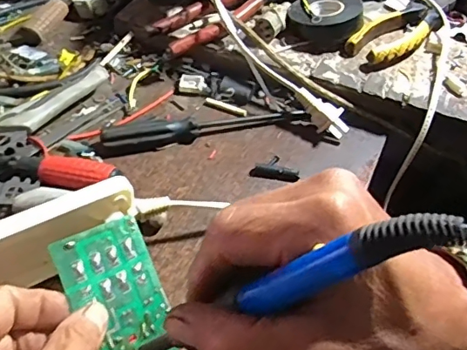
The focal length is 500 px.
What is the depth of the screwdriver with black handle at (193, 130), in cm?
42.4
